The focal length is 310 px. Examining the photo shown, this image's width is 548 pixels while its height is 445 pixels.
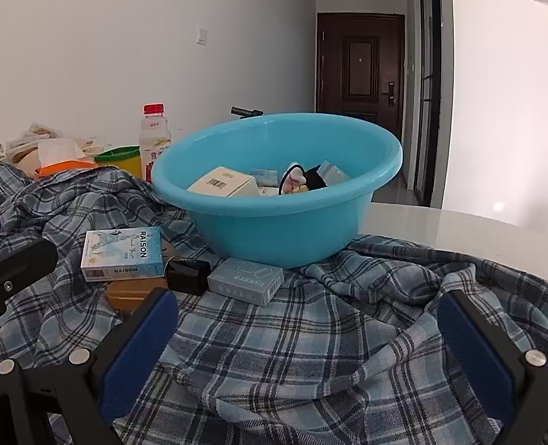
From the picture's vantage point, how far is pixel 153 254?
294 millimetres

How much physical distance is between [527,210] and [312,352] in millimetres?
1769

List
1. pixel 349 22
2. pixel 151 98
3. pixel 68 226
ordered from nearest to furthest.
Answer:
pixel 68 226, pixel 151 98, pixel 349 22

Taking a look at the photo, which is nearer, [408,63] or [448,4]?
[448,4]

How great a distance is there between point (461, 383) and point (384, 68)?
13.970 ft

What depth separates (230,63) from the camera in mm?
1669

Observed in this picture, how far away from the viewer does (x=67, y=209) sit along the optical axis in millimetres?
396

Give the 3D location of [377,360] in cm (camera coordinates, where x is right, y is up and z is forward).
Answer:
(6.7, -9.4, 18.5)

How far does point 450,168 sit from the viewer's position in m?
1.404

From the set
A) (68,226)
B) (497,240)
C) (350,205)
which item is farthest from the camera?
(497,240)

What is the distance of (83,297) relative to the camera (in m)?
0.279

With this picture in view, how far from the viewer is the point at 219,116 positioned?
167.7cm

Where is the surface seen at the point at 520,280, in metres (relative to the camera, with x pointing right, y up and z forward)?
(0.229, -0.060, 0.221)

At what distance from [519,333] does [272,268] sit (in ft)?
0.804

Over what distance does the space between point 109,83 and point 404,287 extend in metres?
1.065

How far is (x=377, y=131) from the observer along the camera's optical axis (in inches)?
15.19

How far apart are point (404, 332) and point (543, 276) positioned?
0.273m

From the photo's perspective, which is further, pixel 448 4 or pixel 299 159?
pixel 448 4

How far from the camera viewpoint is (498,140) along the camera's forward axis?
125.0 cm

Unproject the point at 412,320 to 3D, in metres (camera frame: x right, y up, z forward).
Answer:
(0.117, -0.087, 0.239)

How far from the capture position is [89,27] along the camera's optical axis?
2.334ft

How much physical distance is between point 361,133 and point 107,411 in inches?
16.89

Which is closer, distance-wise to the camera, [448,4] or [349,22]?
[448,4]
